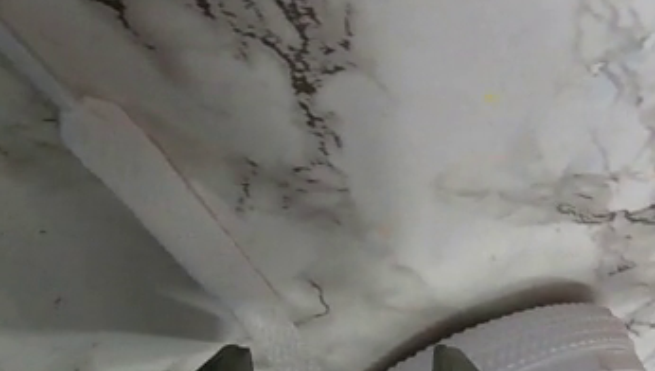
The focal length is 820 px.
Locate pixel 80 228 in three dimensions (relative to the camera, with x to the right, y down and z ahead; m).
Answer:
(-0.034, 0.006, 0.116)

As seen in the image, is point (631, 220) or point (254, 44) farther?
point (631, 220)

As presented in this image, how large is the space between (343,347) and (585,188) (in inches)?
2.39

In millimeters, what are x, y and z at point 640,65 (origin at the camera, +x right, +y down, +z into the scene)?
(53, -20, 136)

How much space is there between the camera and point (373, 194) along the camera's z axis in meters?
0.137

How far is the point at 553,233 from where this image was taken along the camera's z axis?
0.171m

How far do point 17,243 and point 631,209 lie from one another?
4.95 inches

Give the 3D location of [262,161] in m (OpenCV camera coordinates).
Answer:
(-0.009, -0.003, 0.120)

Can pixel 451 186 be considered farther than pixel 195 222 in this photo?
Yes

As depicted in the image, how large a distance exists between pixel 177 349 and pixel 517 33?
0.082 metres

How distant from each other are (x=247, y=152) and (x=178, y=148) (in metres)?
0.010

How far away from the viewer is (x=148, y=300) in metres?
0.136

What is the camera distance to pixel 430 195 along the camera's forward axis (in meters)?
0.143

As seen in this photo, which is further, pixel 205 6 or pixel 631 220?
pixel 631 220

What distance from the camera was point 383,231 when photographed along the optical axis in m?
0.146

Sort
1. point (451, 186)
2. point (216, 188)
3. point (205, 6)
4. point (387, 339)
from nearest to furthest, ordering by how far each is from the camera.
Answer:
1. point (205, 6)
2. point (216, 188)
3. point (451, 186)
4. point (387, 339)

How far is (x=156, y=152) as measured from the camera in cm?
10.9

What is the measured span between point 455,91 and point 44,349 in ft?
0.256

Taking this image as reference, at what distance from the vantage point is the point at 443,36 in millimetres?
114

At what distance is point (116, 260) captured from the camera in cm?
12.5

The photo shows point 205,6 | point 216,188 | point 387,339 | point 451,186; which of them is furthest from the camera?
point 387,339

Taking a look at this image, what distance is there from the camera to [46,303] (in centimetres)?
12.6
